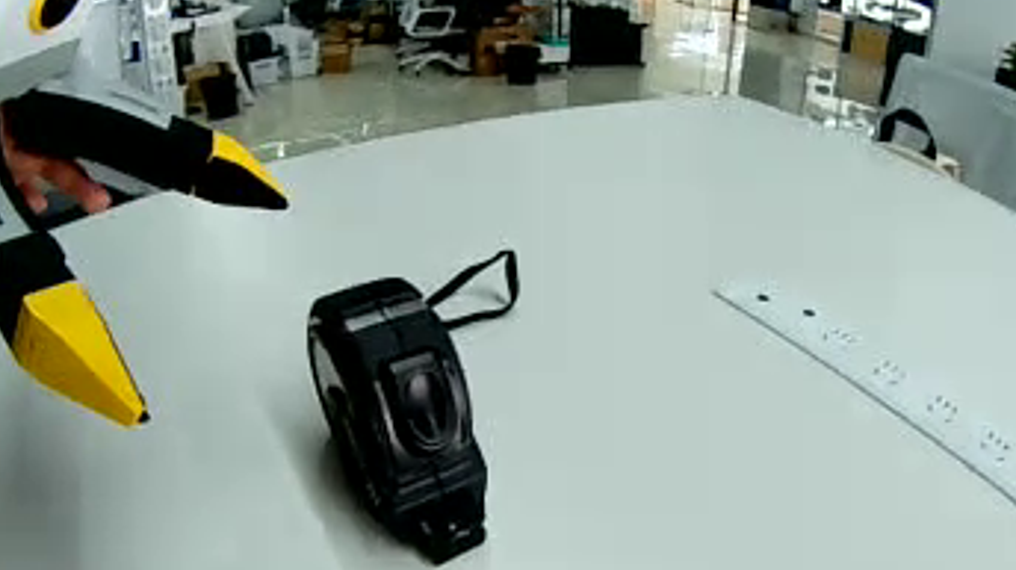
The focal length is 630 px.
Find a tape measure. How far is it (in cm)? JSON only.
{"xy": [406, 409], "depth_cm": 21.7}
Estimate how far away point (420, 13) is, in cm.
416.9
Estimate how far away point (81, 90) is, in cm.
20.5
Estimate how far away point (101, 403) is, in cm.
15.1
